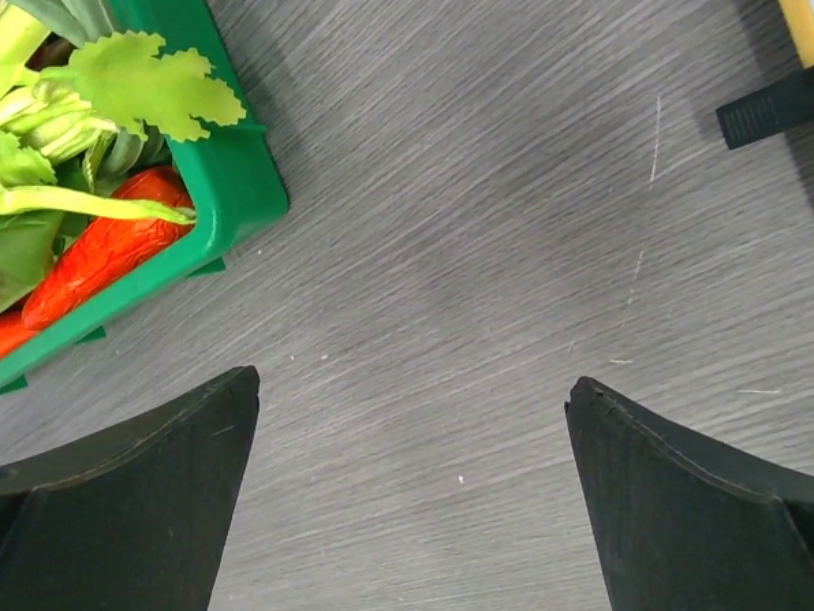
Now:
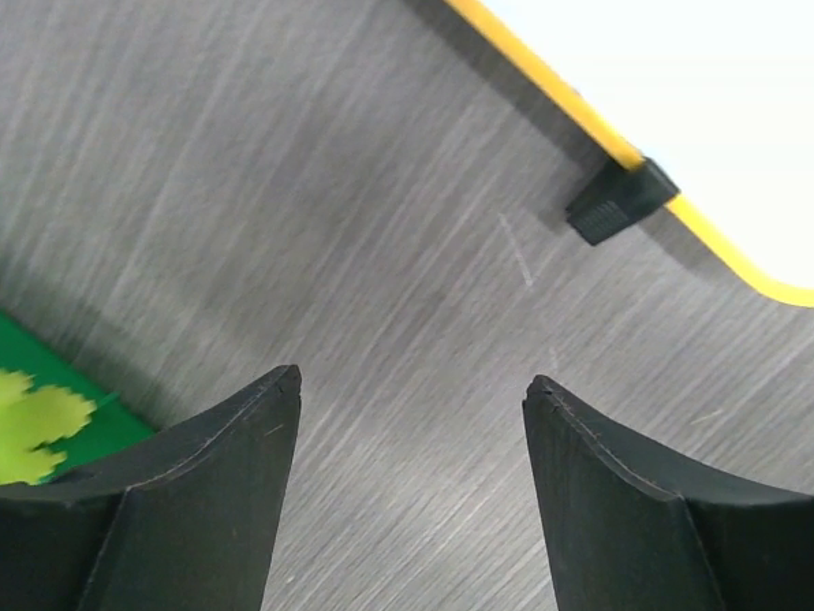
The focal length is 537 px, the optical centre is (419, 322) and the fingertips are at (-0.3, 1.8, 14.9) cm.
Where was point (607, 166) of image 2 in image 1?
[789, 74]
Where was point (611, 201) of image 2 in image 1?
[770, 97]
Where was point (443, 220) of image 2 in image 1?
[602, 83]
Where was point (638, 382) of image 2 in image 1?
[709, 324]
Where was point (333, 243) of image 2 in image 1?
[494, 68]
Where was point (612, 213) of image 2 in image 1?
[766, 113]
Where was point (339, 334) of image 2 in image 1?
[460, 155]
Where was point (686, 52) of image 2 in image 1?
out of view
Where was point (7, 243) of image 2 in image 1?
out of view
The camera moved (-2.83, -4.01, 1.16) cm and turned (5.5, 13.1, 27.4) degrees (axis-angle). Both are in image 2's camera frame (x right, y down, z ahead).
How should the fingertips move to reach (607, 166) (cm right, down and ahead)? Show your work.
In image 1: (789, 74)
Lens distortion: small
Without the rotation = (789, 74) rotated by (-5.5, -13.1, -27.4) degrees = (505, 57)
Shift in y = 57 − 166 = -109 px
Pixels from centre = 57 − 322 = -265 px
Depth = (focal length × move down − pixels from centre × move ahead) / shift = (537 × (-4.01) − (-265) × 1.16) / (-109) = (-2153.37 − (-307.4)) / (-109) = -1845.97 / (-109) = 16.9 cm
Right of the camera = (x − centre x) × depth / focal length = (607 − 419) × 16.9 / 537 = 5.9 cm
Down from the camera = (y − centre y) × depth / focal length = (166 − 322) × 16.9 / 537 = -4.9 cm
Offset = (right, down, depth) − fingertips = (5.9, -4.9, 16.9) − (-0.3, 1.8, 14.9) = (6.2, -6.7, 2.0) cm
Is that point where the fingertips would close? no
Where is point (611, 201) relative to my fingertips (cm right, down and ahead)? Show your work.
In image 1: (770, 97)
Lens distortion: small
Without the rotation = (770, 97) rotated by (-5.5, -13.1, -27.4) degrees = (500, 79)
Shift in y = 79 − 201 = -122 px
Pixels from centre = 79 − 322 = -243 px
Depth = (focal length × move down − pixels from centre × move ahead) / shift = (537 × (-4.01) − (-243) × 1.16) / (-122) = (-2153.37 − (-281.88)) / (-122) = -1871.49 / (-122) = 15.3 cm
Right of the camera = (x − centre x) × depth / focal length = (611 − 419) × 15.3 / 537 = 5.5 cm
Down from the camera = (y − centre y) × depth / focal length = (201 − 322) × 15.3 / 537 = -3.4 cm
Offset = (right, down, depth) − fingertips = (5.5, -3.4, 15.3) − (-0.3, 1.8, 14.9) = (5.8, -5.2, 0.4) cm
Is that point where the fingertips would close? no
